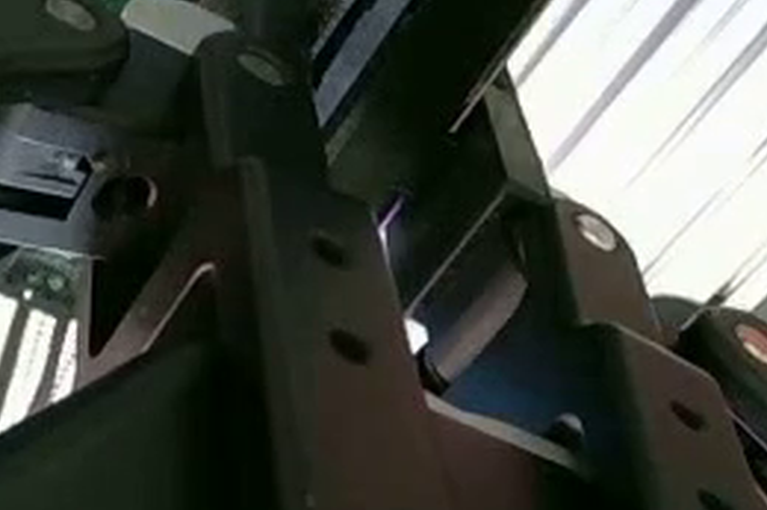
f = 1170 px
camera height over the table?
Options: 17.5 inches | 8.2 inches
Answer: 17.5 inches
